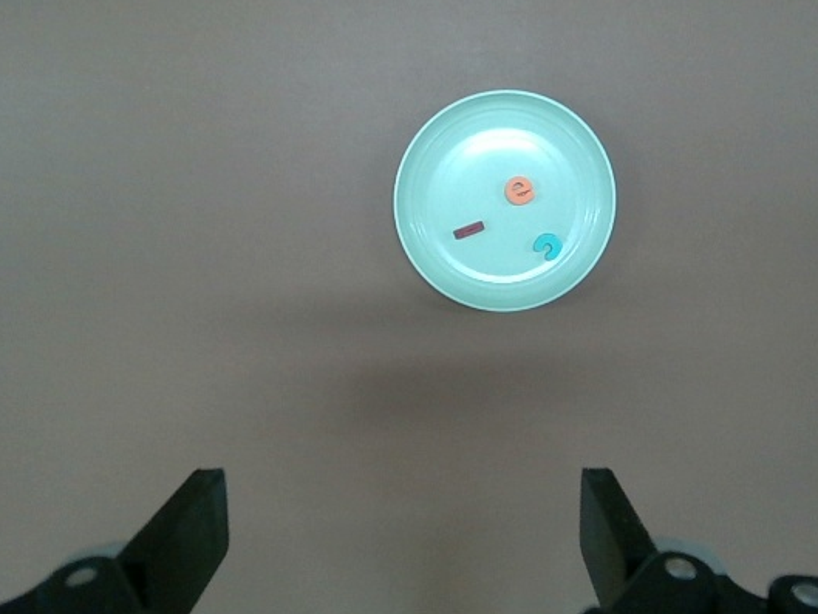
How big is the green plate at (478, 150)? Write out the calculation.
Physical span: about 19.8 cm
Opposite edges: (393, 201), (616, 201)
Apparent span = 616 - 393 = 223 px
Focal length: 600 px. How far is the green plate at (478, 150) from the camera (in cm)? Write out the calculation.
Distance from the camera = focal length * physical span / apparent span = 600 * 19.8 / 223 = 53.3 cm
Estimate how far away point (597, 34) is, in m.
0.54
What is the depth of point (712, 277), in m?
0.57
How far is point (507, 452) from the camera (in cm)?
59.3
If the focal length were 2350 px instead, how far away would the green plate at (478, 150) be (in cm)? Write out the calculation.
Distance from the camera = focal length * physical span / apparent span = 2350 * 19.8 / 223 = 208.7 cm
